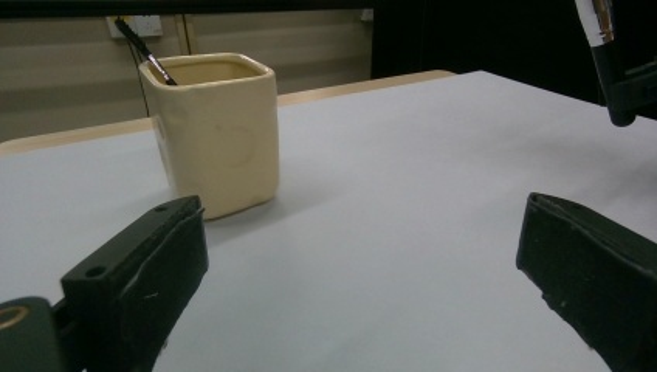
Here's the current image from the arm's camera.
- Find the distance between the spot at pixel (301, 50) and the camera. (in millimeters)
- Roughly 1661 millimeters.
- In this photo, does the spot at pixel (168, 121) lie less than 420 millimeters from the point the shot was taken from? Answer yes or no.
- yes
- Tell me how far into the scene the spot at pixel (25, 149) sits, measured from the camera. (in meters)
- That's 0.399 meters.
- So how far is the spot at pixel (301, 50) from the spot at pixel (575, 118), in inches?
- Around 55.0 inches, point to point.
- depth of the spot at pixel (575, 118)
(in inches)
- Its depth is about 19.3 inches.
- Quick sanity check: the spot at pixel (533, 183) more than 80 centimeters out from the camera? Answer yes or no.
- no
